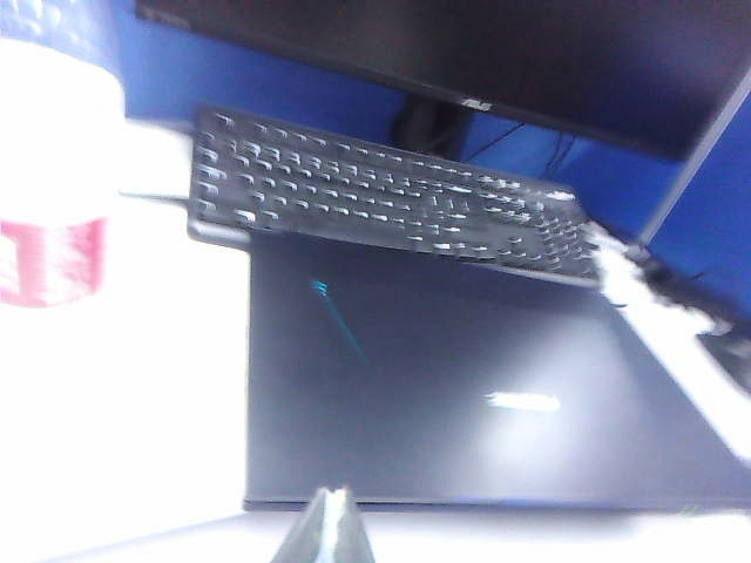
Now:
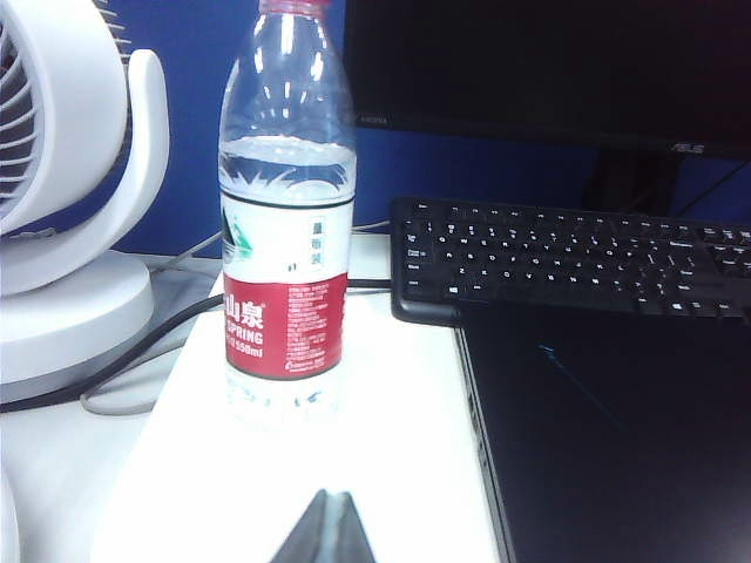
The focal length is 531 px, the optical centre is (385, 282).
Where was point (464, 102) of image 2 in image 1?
[274, 20]
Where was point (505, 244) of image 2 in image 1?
[308, 173]
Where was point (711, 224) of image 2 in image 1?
[491, 172]
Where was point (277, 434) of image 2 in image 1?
[36, 361]
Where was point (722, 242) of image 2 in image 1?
[496, 190]
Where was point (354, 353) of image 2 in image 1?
[133, 271]
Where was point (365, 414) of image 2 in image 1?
[136, 341]
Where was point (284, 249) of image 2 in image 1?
[34, 186]
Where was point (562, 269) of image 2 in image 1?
[357, 203]
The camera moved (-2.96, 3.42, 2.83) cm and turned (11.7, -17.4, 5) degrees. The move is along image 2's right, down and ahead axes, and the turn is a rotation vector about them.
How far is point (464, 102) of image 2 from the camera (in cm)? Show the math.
In image 1: (274, 20)
Lens distortion: small
Corrected for the turn = (274, 20) rotated by (-11.7, 17.4, -5) degrees = (424, 151)
Disparity in y = 151 - 102 = 49 px
Pixels from centre = 151 - 282 = -131 px
Depth = (focal length * move down - pixels from centre * move ahead) / disparity = (531 * 3.42 - (-131) * 2.83) / 49 = (1816.02 - (-370.73)) / 49 = 2186.75 / 49 = 44.6 cm
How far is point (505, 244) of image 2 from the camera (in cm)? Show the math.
In image 1: (308, 173)
Lens distortion: small
Corrected for the turn = (308, 173) rotated by (-11.7, 17.4, -5) degrees = (466, 283)
Disparity in x = 466 - 505 = -39 px
Pixels from centre = 466 - 385 = 81 px
Depth = (focal length * move right - pixels from centre * move ahead) / disparity = (531 * (-2.96) - 81 * 2.83) / (-39) = (-1571.76 - 229.23) / (-39) = -1800.99 / (-39) = 46.2 cm
